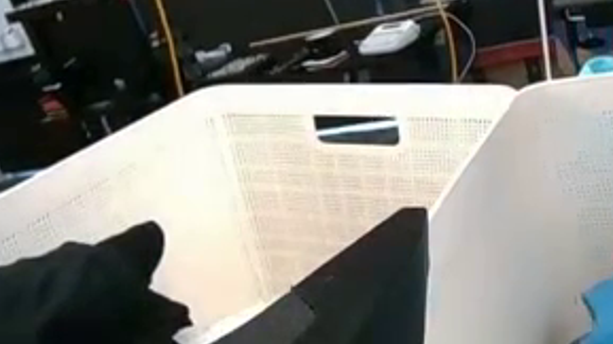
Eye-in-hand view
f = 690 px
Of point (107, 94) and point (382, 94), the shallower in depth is point (382, 94).
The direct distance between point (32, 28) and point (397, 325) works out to 2.790 meters.
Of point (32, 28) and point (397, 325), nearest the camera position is point (397, 325).
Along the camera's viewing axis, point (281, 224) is 0.675 meters out.
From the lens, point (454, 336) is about 0.332 meters away.
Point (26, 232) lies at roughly 0.500 meters from the camera.
